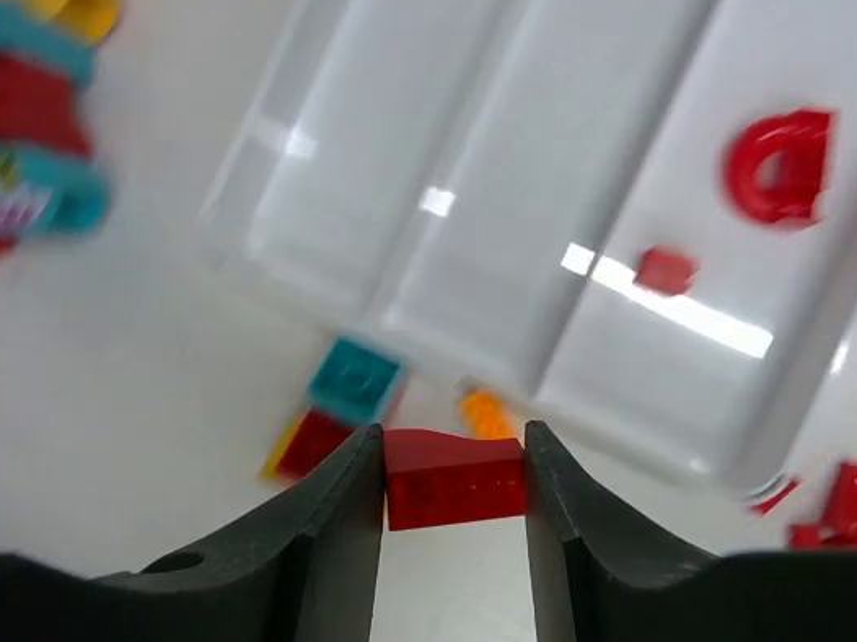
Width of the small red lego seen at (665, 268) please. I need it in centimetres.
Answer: 2.5cm
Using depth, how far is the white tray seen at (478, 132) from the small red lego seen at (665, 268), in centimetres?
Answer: 10.7cm
